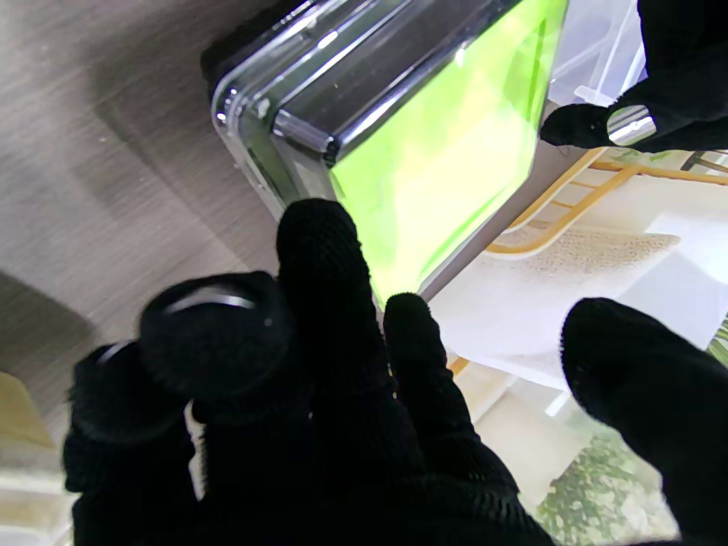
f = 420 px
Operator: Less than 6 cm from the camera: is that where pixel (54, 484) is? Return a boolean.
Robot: False
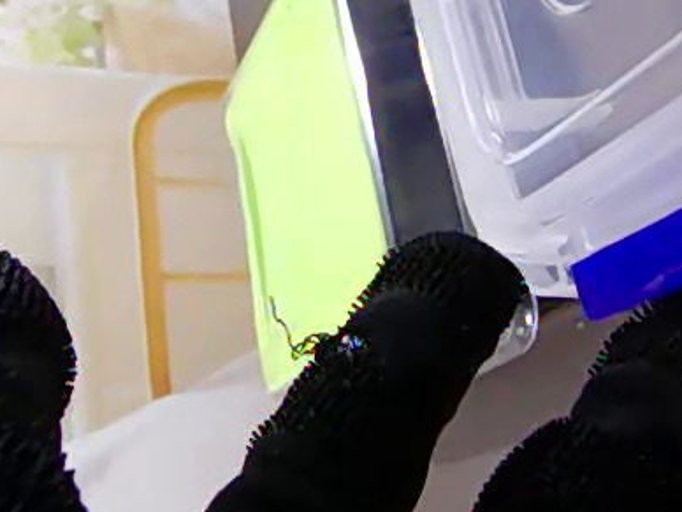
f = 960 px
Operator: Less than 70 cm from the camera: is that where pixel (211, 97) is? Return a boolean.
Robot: True
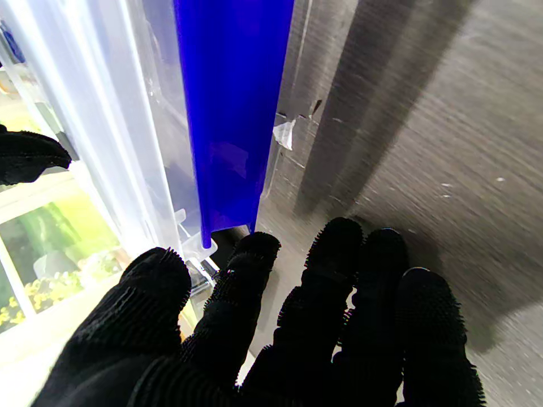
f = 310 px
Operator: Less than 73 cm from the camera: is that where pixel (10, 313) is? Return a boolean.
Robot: True
